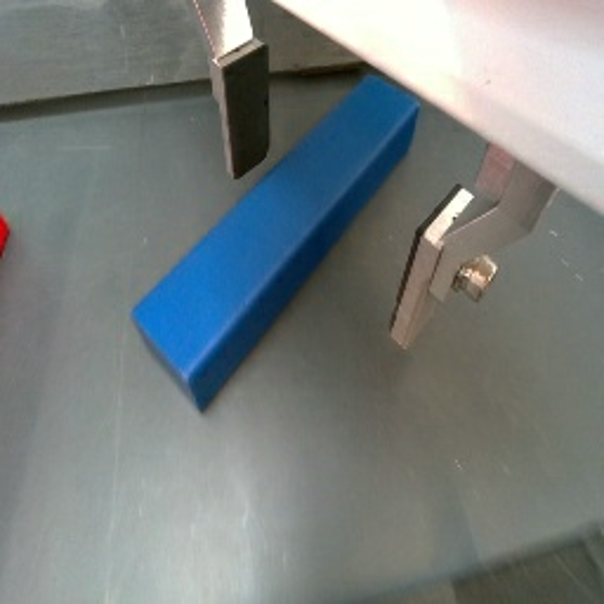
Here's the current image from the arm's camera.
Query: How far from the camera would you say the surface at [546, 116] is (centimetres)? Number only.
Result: 5.8
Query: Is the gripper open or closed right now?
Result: The gripper is open, with a wide gap between its two fingers.
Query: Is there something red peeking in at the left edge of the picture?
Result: Yes, a small bit of something red shows at the left edge.
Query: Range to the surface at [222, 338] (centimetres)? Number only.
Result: 12.5
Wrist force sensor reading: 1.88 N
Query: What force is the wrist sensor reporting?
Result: The wrist sensor is reporting 1.88 N.
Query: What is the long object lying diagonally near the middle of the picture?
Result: A blue rectangular block.
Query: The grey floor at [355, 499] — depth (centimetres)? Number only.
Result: 12.0
